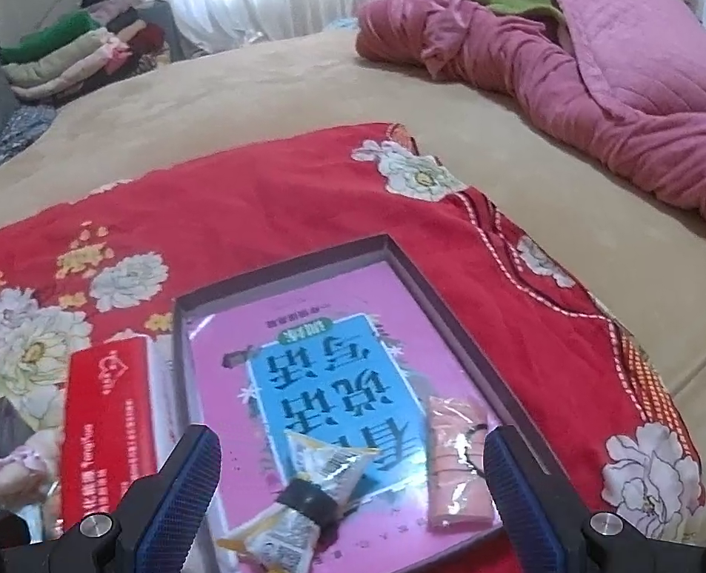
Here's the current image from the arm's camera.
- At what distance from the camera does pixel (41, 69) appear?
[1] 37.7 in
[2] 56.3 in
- [2] 56.3 in
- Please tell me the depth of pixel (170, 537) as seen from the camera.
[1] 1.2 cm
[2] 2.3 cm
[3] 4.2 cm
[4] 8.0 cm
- [4] 8.0 cm
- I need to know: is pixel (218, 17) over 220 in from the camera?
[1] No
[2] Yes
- [1] No
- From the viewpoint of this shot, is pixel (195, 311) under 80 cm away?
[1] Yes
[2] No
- [1] Yes
